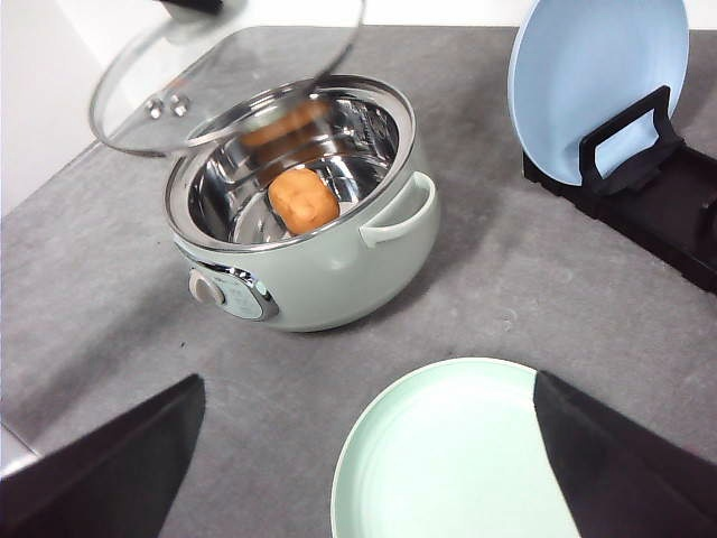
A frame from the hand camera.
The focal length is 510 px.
Prompt: Check whether the distance from the camera to the potato at (303,200) exceeds 300 millimeters.
Response: yes

Prompt: depth of the surface at (576,443)
Response: 103 millimeters

Prompt: Would the surface at (314,388) be more than 990 millimeters from the camera in this shot?
Response: no

Prompt: How far is the surface at (285,434) to the surface at (502,238)?
Response: 276 millimeters

Prompt: Along the viewing direction, how far away is the surface at (649,200)?
Response: 475 millimeters

Prompt: How far is the surface at (279,189) from where the picture was taken?
Response: 491 millimeters

Prompt: Quick one: depth of the surface at (285,434)?
Response: 433 millimeters

